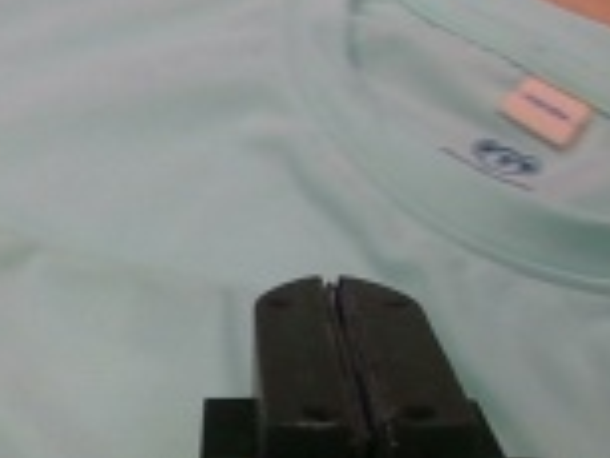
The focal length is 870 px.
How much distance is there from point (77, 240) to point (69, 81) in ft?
0.145

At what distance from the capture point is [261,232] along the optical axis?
6.44 inches

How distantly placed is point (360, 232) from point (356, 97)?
3.4 centimetres

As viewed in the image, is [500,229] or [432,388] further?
[500,229]

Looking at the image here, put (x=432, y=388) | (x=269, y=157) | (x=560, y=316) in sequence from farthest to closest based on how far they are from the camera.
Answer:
(x=269, y=157) → (x=560, y=316) → (x=432, y=388)

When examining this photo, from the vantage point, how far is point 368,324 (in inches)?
3.96

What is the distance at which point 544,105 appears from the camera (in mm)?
181

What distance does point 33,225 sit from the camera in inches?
6.54

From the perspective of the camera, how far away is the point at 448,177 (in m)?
0.169

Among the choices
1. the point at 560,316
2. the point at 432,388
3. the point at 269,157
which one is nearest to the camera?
the point at 432,388

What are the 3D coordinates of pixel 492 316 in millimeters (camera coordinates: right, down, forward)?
(32, 15, 151)

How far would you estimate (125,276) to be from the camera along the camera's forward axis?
158 millimetres

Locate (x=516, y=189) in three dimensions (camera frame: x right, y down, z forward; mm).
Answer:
(39, -7, 165)

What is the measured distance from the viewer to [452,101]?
0.599 ft

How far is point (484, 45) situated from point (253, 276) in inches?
2.94

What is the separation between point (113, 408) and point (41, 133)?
0.067m

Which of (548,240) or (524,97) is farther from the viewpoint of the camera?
(524,97)

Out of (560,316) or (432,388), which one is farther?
(560,316)

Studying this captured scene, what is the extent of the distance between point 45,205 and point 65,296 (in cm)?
2.3

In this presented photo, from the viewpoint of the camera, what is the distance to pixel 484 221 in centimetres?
16.2

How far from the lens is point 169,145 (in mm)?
177

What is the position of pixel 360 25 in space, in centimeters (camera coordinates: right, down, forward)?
(1.2, -4.4, 19.5)
